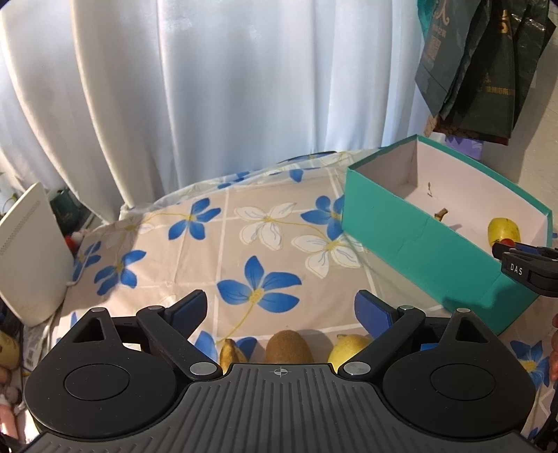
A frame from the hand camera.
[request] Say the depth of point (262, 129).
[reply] 0.532 metres
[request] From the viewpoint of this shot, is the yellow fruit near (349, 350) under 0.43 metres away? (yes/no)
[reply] yes
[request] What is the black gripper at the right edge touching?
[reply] The teal box's edge
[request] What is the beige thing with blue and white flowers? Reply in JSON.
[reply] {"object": "tablecloth"}
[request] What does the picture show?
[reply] Black gripper parts reach over a table with a floral cover, where there is an open teal box with a white interior and a few small roundish items, in front of pale curtains.
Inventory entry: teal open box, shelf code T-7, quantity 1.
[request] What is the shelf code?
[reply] T-7
